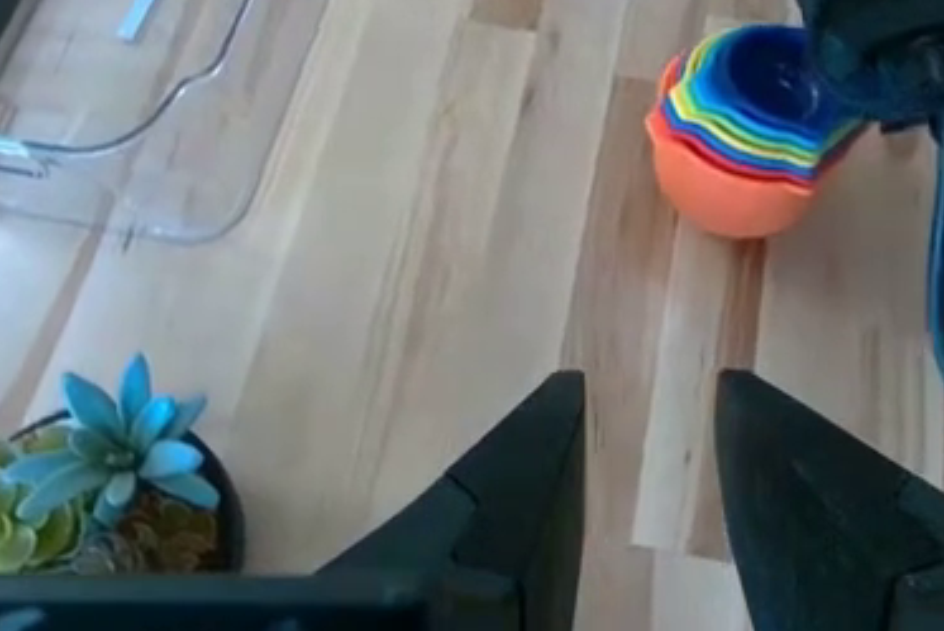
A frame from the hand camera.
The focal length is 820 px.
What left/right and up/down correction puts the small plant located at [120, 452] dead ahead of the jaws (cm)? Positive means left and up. [16.0, -8.9]
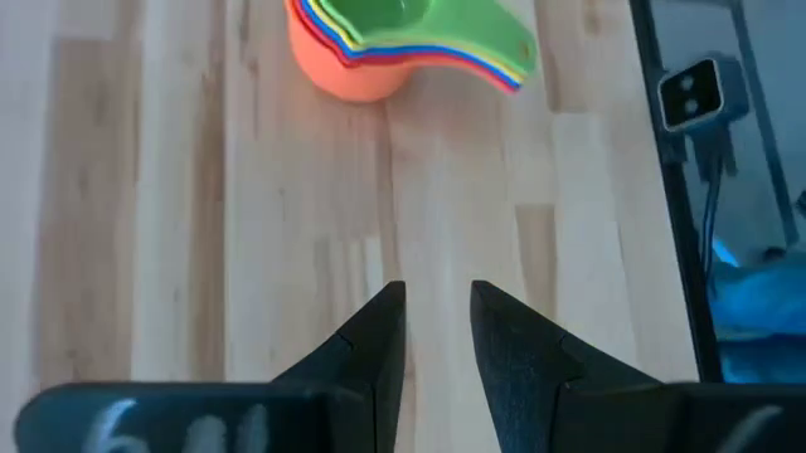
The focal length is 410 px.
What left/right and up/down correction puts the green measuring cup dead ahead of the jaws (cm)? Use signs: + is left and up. [-2.4, 8.4]
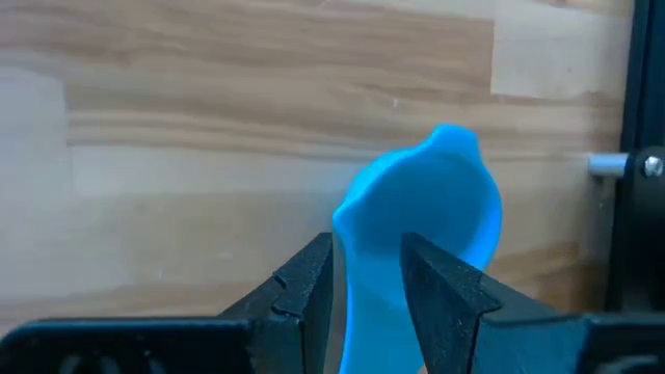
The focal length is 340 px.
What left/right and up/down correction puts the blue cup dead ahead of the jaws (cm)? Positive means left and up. [-2.0, 1.2]
